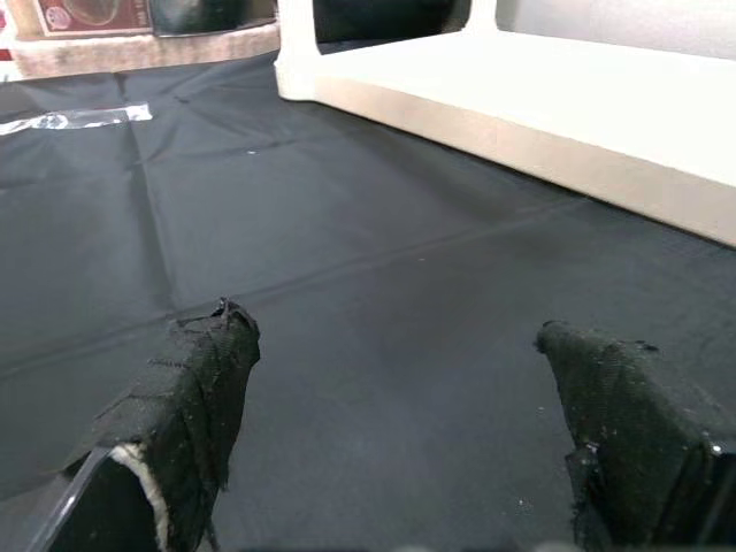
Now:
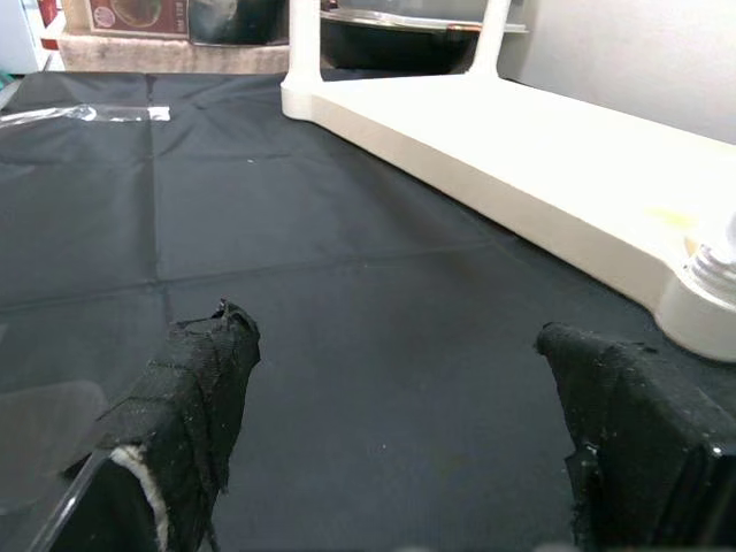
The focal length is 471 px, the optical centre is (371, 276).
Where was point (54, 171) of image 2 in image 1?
[30, 192]
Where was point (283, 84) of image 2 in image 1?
[277, 64]
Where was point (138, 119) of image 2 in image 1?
[116, 121]
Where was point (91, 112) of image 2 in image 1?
[61, 120]
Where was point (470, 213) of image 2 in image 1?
[519, 179]
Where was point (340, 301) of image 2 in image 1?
[408, 306]
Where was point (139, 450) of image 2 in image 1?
on the gripper
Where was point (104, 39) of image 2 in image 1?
[61, 43]
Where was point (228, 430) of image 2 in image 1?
on the gripper
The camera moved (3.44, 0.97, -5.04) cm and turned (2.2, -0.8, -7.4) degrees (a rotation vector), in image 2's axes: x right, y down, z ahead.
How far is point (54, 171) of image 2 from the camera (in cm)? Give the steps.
In image 1: (30, 192)
Lens distortion: small
With the camera's turn undone = (30, 192) rotated by (-2.2, 0.8, 7.4) degrees = (55, 169)
Parallax in y = 169 − 171 = -2 px, too small to triangulate
Depth by eye ≈ 37.3 cm
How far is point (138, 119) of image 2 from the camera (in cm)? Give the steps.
In image 1: (116, 121)
Lens distortion: small
With the camera's turn undone = (116, 121) rotated by (-2.2, 0.8, 7.4) degrees = (148, 111)
Parallax in x = 148 − 138 = 10 px
Pixels from centre = 148 − 371 = -223 px
Depth = (focal length × move right − pixels from centre × move ahead) / parallax = (471 × 3.44 − (-223) × (-5.04)) / 10 = (1620.24 − 1123.92) / 10 = 496.32 / 10 = 49.6 cm
